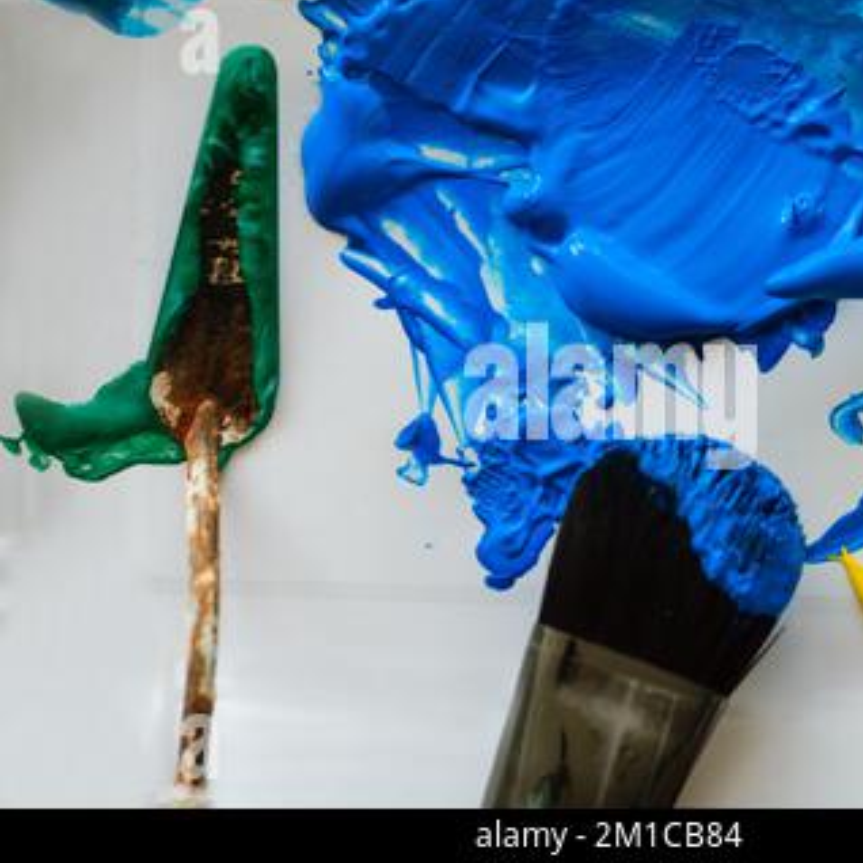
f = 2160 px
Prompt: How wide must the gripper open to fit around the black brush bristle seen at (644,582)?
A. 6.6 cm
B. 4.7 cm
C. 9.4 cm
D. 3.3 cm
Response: D

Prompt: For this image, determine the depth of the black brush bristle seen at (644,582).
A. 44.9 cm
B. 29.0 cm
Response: B

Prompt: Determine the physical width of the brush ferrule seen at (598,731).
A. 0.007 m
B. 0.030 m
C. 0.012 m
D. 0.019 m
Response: B

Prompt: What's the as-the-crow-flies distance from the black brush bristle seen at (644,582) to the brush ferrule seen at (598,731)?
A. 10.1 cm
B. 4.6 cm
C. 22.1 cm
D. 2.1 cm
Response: D

